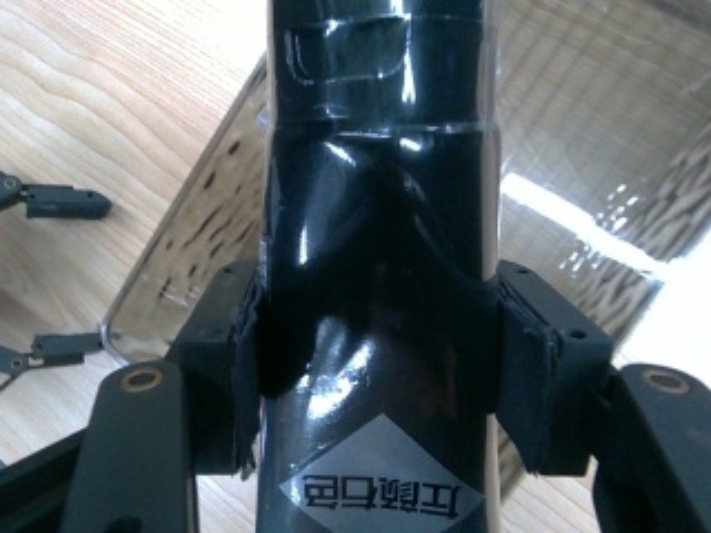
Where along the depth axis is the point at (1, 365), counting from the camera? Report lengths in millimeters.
209
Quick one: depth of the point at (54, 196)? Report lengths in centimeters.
24
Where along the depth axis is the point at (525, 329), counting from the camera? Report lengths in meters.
0.07
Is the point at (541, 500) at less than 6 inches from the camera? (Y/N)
N
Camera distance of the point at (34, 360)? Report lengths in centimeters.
22
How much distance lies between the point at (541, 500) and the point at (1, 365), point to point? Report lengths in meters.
0.26
